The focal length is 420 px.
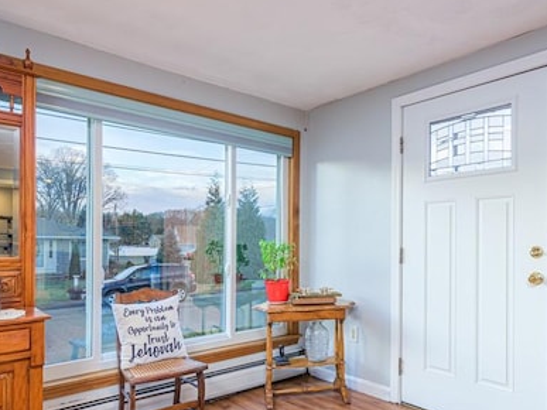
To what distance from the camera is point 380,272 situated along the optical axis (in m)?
3.00

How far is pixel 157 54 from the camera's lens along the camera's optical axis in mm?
2700

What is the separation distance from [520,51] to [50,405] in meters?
3.23

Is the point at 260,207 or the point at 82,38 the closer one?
the point at 82,38

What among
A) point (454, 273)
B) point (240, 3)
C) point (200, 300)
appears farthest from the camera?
point (200, 300)

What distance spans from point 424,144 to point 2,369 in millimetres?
2593

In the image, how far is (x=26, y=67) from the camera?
2256 mm

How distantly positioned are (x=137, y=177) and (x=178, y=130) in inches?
16.6

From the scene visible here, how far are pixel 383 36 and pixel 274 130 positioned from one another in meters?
1.30

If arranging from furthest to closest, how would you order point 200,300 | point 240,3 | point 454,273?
point 200,300, point 454,273, point 240,3

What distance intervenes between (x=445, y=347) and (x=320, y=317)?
2.80ft

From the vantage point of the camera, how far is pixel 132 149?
9.39 ft

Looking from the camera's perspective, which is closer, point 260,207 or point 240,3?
point 240,3

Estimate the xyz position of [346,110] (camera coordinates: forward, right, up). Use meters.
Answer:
(3.36, 0.59, 0.73)

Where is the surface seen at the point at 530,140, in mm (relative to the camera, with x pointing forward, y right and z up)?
(2231, 1410, 350)

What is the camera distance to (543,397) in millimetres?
2048

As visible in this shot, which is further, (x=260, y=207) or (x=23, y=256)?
(x=260, y=207)

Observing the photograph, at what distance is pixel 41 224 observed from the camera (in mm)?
2518

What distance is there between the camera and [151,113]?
2837 millimetres

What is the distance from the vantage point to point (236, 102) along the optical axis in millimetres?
3269

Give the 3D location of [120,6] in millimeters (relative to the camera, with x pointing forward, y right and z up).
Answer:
(2186, -722, 944)

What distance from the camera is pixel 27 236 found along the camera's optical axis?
219 centimetres

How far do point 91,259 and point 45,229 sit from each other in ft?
0.96
